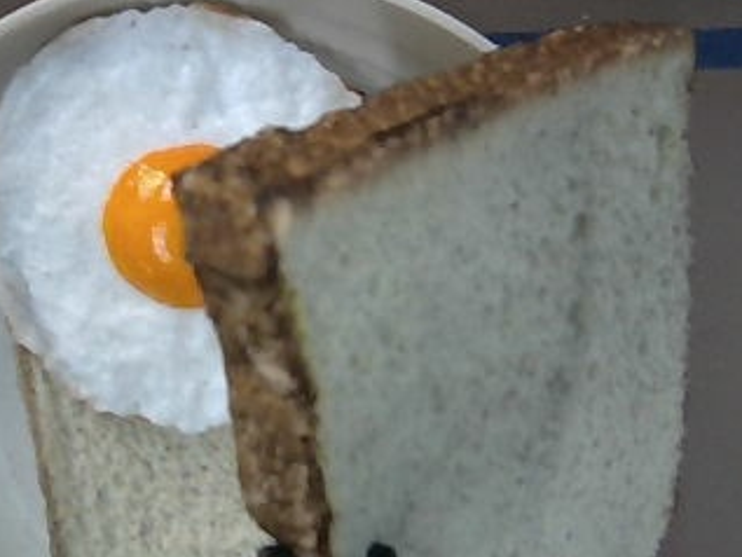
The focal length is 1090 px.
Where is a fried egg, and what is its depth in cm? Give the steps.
Location: (134, 94)
Edge pixels: (61, 381), (215, 8)
Apparent size = √((215 - 61)² + (381 - 8)²) = 404 px
Real size ≈ 7.9 cm
Distance = focal length × real size / apparent size = 1090 × 7.9 / 404 = 21.3 cm
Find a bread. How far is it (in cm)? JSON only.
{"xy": [445, 267], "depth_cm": 14.7}
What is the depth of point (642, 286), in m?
0.178
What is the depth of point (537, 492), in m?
0.171
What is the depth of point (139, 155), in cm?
20.9
